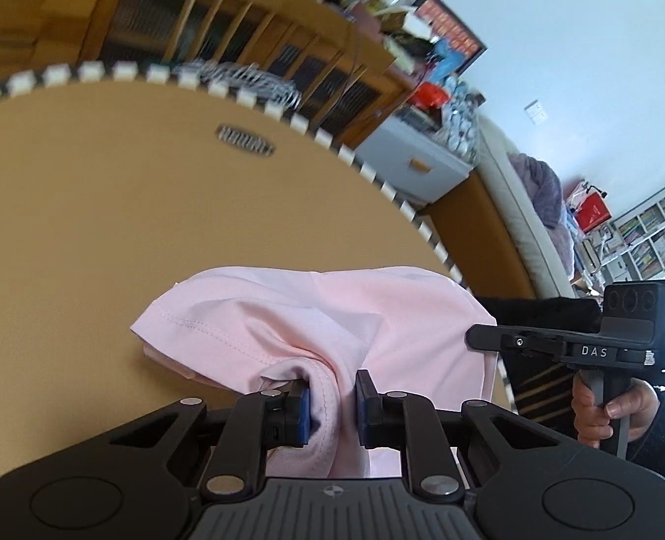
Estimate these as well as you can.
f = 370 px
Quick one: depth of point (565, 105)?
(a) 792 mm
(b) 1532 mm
(b) 1532 mm
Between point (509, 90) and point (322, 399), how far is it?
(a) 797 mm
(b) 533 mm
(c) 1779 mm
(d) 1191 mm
(c) 1779 mm
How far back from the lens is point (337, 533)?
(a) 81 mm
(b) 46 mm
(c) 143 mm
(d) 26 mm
(b) 46 mm
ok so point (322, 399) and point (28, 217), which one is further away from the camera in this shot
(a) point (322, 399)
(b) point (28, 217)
(b) point (28, 217)
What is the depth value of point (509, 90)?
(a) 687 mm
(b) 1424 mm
(b) 1424 mm
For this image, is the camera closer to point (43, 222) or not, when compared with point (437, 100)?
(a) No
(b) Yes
(b) Yes
